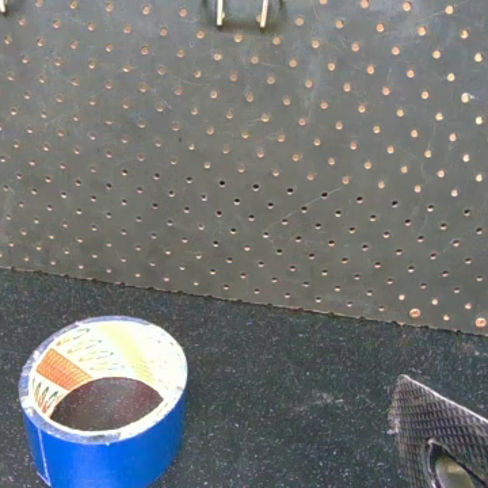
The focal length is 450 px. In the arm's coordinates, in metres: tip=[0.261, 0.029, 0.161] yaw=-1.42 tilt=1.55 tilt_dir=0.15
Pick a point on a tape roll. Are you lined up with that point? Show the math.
Tape roll: pixel (105, 372)
Going straight down, the gripper lands: below the image
Offset right in the image ≈ -0.047 m
Offset up in the image ≈ 0.140 m
Image right, in the arm's axes = (cos(yaw), sin(yaw)) = (cos(-1.42), sin(-1.42)) = (0.150, -0.989)
Image up, in the arm's axes = (-sin(yaw), cos(yaw)) = (0.989, 0.150)
Move = offset right · image right + offset up · image up = -0.047 · (0.150, -0.989) + 0.140 · (0.989, 0.150) = (0.131, 0.067) m
Goal = tip + move = (0.261, 0.029) + (0.131, 0.067) = (0.392, 0.096) m
Distance to move = √(0.131² + 0.067²) = 0.147 m
Lined up (within 0.02 m)? 0.147 ≥ 0.02, so no
